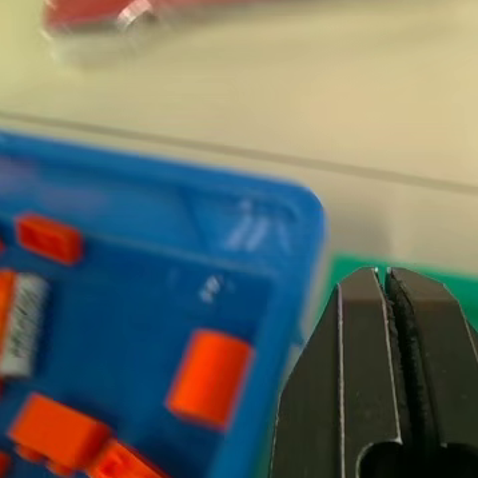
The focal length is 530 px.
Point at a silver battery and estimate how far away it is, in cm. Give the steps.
Location: (18, 357)
Edges: (13, 377), (35, 275)
Size in the image = sqrt((35 - 13)**2 + (377 - 275)**2) = 104 px
Real size ~ 5.0 cm
Depth = focal length * real size / size in the image = 530 * 5.0 / 104 = 25.5 cm
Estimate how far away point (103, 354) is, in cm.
23.2
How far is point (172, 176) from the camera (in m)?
0.224
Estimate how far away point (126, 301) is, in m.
0.245
